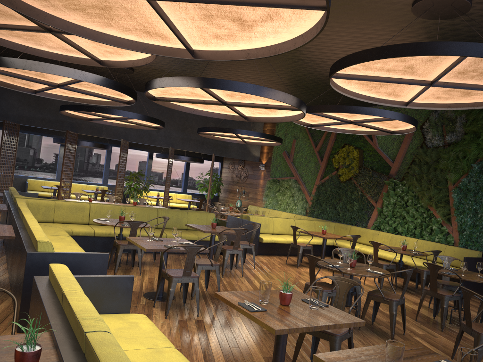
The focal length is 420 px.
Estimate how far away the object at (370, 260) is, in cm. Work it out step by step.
Opposite edges: (372, 254), (369, 264)
True span ~ 14.6 cm
Span in the image = sqrt((372 - 369)**2 + (264 - 254)**2) = 10 px
Distance = focal length * true span / span in the image = 420 * 14.6 / 10 = 613.2 cm
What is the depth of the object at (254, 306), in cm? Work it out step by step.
Opposite edges: (238, 302), (266, 310)
True span ~ 23.7 cm
Span in the image = sqrt((266 - 238)**2 + (310 - 302)**2) = 29 px
Distance = focal length * true span / span in the image = 420 * 23.7 / 29 = 343.2 cm
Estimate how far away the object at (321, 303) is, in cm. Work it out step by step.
Opposite edges: (302, 299), (328, 306)
True span ~ 23.6 cm
Span in the image = sqrt((328 - 302)**2 + (306 - 299)**2) = 27 px
Distance = focal length * true span / span in the image = 420 * 23.6 / 27 = 367.1 cm
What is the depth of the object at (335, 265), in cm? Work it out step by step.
Opposite edges: (326, 265), (343, 267)
True span ~ 24.1 cm
Span in the image = sqrt((343 - 326)**2 + (267 - 265)**2) = 17 px
Distance = focal length * true span / span in the image = 420 * 24.1 / 17 = 595.4 cm
